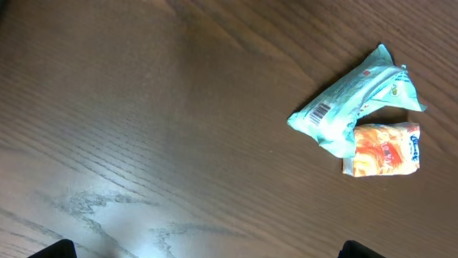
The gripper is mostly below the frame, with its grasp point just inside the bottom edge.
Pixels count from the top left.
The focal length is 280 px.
Image vertical correction to aim the jaws at the green packet seen at [376, 87]: up
the green packet seen at [376, 87] L/R of the gripper: right
the striped barcode side relative to gripper (left/right): right
the green packet seen at [376, 87] depth from viewpoint (centimetres): 26.1
finger-to-orange packet seen at [388, 147] gap (centimetres): 27.5
